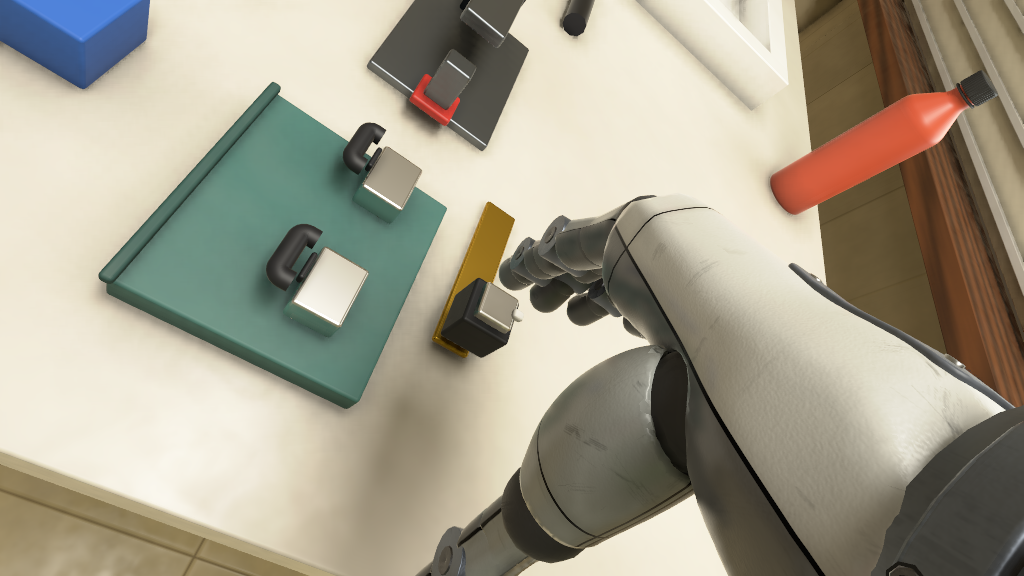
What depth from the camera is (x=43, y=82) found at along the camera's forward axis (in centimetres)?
26.2

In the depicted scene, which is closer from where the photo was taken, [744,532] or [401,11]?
[744,532]

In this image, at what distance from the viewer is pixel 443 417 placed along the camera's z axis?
31.3 centimetres

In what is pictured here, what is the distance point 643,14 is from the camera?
0.67 metres

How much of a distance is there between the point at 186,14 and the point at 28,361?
21.3 centimetres

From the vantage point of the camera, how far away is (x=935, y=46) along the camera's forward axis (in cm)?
156.8

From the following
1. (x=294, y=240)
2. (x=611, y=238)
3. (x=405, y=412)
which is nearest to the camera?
(x=611, y=238)

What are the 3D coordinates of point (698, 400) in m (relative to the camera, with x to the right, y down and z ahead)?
(0.029, 0.018, 0.086)

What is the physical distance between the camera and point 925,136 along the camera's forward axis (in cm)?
56.5

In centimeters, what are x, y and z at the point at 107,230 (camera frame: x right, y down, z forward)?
(-18.6, -2.6, 25.3)

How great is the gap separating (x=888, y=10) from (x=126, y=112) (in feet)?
6.76

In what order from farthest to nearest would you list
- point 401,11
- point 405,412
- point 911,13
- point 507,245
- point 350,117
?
point 911,13 → point 401,11 → point 507,245 → point 350,117 → point 405,412

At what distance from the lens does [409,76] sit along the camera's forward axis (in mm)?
391

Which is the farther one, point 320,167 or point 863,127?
point 863,127

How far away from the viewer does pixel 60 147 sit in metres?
0.26

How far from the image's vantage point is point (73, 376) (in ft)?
0.74

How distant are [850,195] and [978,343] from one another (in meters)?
0.74

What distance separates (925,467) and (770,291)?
0.04 metres

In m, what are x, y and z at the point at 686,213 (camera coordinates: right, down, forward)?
(0.039, -0.017, 0.124)

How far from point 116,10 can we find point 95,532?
905 millimetres

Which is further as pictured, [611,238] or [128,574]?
[128,574]

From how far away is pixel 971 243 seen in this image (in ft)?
3.73

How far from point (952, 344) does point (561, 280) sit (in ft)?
3.48
